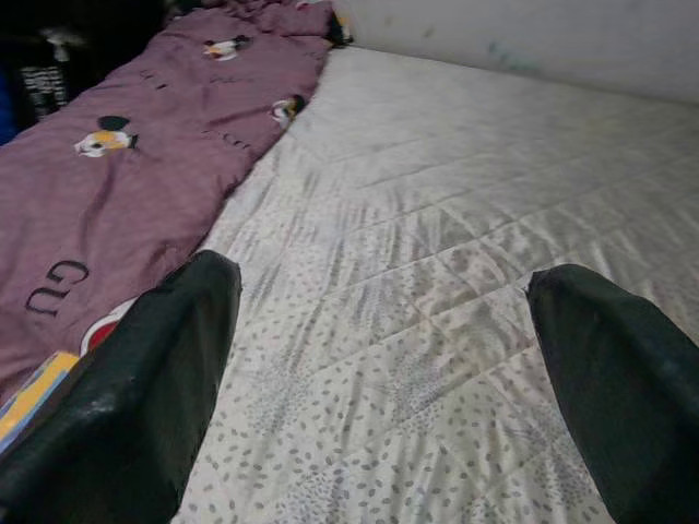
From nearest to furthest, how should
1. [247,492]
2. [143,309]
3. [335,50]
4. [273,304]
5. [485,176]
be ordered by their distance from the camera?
[143,309], [247,492], [273,304], [485,176], [335,50]

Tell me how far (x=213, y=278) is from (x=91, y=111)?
36.76 inches

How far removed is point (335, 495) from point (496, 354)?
25.2 cm

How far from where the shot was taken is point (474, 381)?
504mm

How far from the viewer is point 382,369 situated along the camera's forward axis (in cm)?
50.5

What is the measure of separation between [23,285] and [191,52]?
73.4 cm

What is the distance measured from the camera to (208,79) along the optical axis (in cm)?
96.0

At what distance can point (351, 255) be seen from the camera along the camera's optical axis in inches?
25.12

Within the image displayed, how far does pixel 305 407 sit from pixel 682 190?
87.0cm

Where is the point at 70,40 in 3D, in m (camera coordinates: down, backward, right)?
(-0.536, -1.099, -0.697)

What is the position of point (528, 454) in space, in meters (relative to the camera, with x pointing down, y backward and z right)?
(0.200, -0.447, 0.179)

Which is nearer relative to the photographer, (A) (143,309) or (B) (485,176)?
(A) (143,309)

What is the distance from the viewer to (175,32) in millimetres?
1121

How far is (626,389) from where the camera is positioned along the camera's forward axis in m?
0.069

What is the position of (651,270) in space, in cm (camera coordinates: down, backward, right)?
(2.1, -68.4, 46.4)

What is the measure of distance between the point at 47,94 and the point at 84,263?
91.5 cm

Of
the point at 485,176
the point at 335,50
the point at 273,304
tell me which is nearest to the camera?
the point at 273,304

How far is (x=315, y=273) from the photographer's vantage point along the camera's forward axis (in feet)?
1.988

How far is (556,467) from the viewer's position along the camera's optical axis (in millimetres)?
440

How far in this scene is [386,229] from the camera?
68.9 centimetres

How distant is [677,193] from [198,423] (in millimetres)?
1050

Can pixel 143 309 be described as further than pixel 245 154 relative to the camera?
No

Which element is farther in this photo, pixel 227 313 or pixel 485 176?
pixel 485 176
